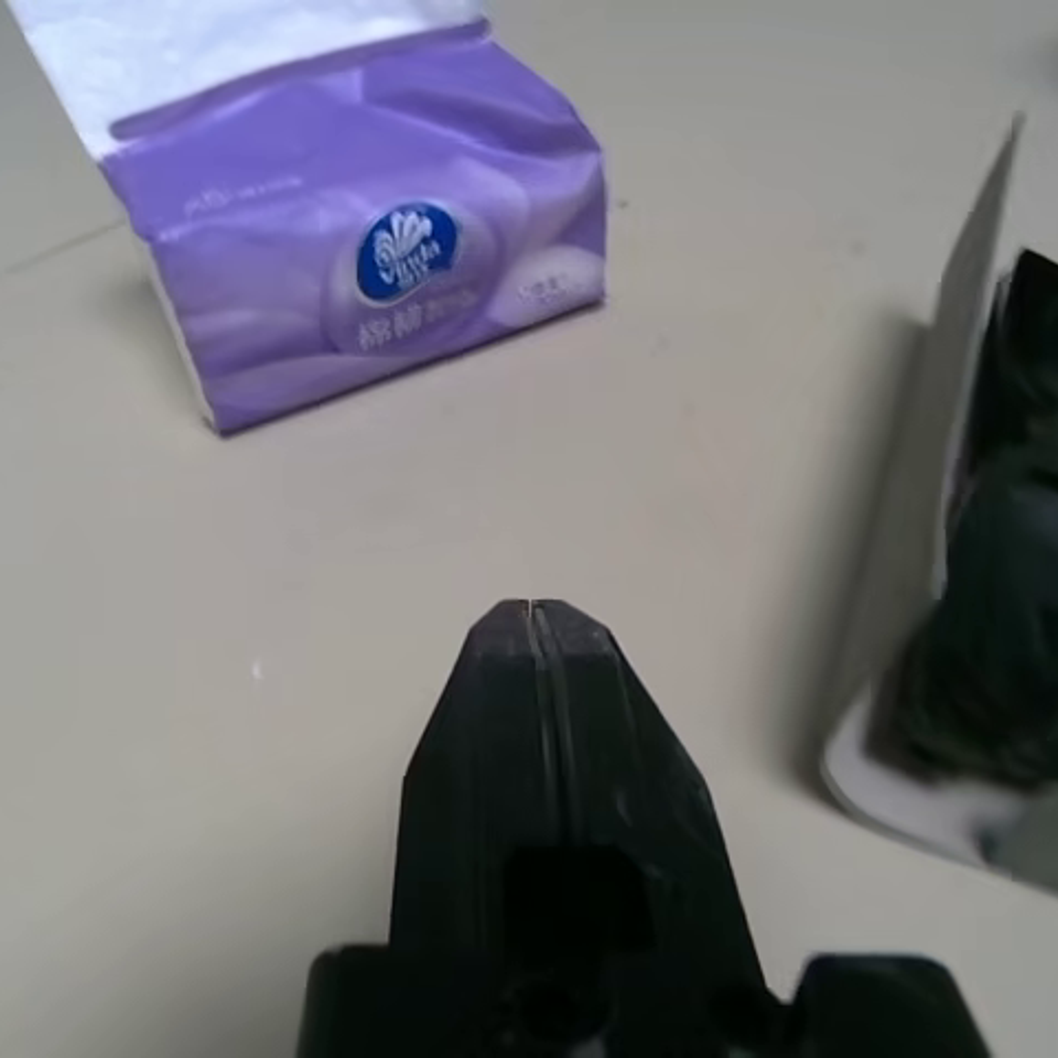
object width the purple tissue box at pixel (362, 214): 11.3 centimeters
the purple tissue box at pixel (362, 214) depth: 20.4 centimeters
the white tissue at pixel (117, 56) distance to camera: 21.1 centimeters
